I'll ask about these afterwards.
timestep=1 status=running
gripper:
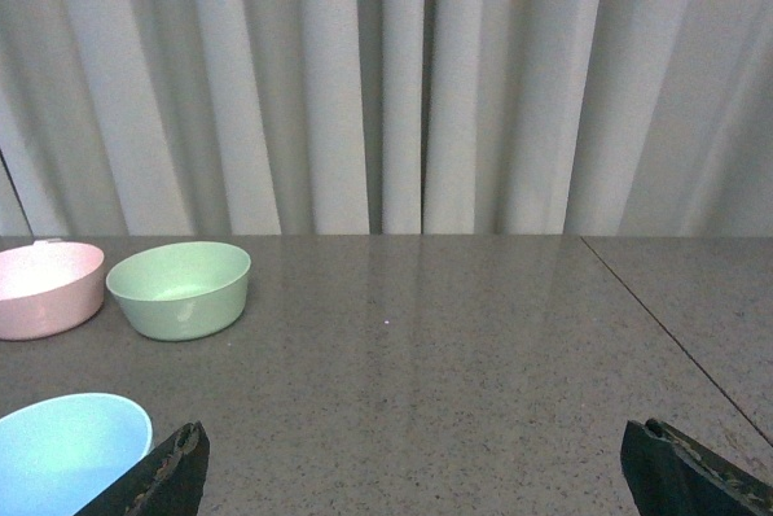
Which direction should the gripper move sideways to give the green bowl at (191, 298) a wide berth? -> Right.
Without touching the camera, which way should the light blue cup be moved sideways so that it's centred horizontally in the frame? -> Right.
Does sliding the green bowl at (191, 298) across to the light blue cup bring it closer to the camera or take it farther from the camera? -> Closer.
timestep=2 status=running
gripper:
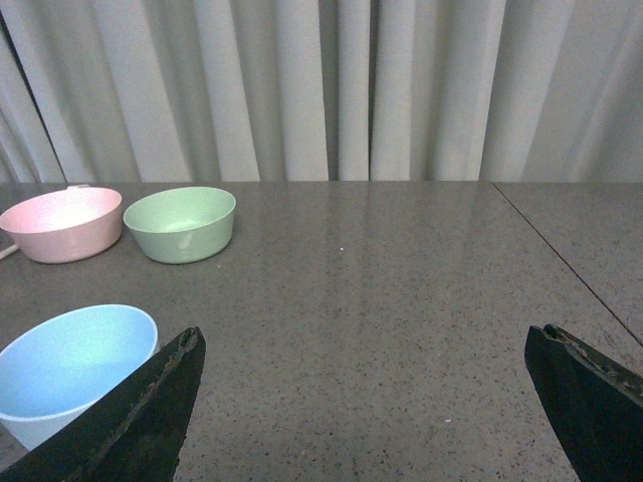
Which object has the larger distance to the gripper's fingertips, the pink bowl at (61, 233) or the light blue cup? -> The pink bowl.
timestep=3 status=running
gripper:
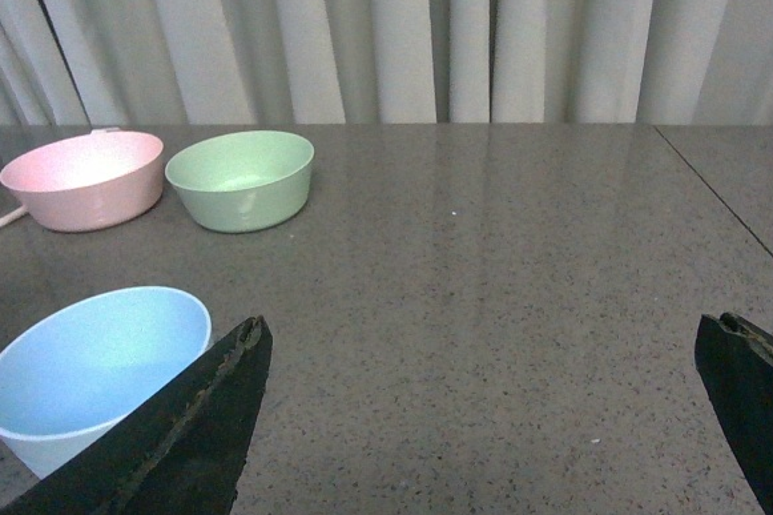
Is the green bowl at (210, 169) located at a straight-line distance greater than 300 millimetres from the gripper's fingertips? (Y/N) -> Y.
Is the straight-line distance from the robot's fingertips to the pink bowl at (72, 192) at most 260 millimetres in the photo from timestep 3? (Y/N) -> N.
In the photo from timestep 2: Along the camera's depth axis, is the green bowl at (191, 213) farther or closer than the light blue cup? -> Farther.
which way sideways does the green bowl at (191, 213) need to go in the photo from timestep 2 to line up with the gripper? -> Right.
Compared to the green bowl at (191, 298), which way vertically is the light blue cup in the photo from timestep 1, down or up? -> Down.
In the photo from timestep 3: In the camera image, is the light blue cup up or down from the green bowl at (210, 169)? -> Down.
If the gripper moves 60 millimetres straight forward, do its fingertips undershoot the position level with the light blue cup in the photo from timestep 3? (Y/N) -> Y.
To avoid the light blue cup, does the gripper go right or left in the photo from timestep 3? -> Right.
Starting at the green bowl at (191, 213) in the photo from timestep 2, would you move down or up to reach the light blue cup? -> Down.
